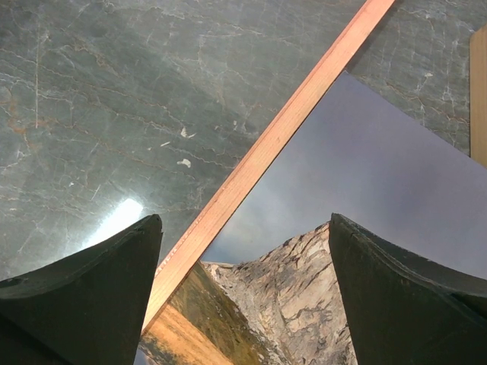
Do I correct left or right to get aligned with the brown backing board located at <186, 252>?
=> Left
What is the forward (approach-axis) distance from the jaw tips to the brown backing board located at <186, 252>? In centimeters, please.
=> Approximately 2.7 cm
